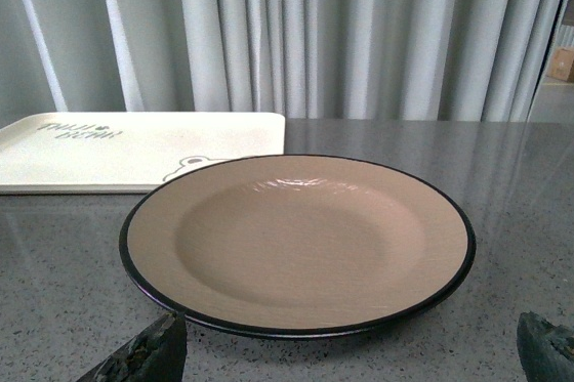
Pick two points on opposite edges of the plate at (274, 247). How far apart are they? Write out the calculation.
Real size: about 21.0 cm
Edges: (120, 247), (475, 247)
Apparent size = 475 - 120 = 355 px
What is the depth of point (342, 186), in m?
0.347
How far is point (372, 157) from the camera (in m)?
0.525
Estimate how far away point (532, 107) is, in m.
0.667
